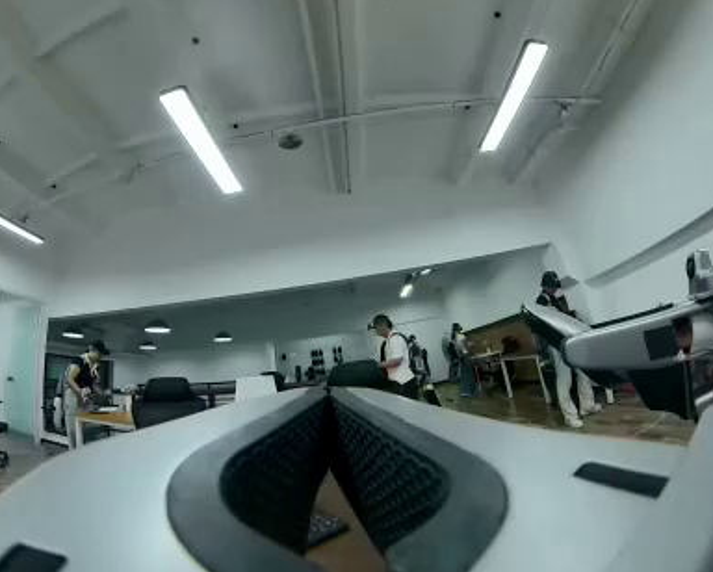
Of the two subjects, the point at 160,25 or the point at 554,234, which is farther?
the point at 554,234

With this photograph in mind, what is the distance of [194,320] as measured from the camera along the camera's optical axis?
18.522 feet

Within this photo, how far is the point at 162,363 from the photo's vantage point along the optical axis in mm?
5431

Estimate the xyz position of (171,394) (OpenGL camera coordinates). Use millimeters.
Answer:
(-1346, -847, -1795)

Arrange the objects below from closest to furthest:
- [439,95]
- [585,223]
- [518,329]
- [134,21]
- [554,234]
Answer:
[134,21] → [439,95] → [585,223] → [554,234] → [518,329]

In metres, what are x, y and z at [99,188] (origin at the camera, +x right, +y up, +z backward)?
(-3.896, 1.374, -3.081)

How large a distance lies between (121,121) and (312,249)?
9.548 ft

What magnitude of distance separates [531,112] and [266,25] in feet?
10.781

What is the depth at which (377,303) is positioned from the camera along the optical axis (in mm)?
5918

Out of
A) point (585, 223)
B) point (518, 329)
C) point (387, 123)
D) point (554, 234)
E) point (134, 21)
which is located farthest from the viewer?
point (518, 329)

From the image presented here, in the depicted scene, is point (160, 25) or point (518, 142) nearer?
point (160, 25)

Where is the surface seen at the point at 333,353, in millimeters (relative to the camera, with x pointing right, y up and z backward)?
(-460, -1384, -5644)

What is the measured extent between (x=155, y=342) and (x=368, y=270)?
530.3 centimetres

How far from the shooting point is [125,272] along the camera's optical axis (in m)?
3.659

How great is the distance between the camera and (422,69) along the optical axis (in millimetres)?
2305

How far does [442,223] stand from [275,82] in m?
2.822

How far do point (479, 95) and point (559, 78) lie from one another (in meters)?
1.095

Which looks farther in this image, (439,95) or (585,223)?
(585,223)

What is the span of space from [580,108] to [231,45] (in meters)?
4.146

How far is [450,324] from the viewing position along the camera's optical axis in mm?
5858

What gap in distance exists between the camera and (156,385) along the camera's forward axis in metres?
1.765

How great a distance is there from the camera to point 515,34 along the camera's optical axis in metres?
1.900

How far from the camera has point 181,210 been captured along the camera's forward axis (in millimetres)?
3876
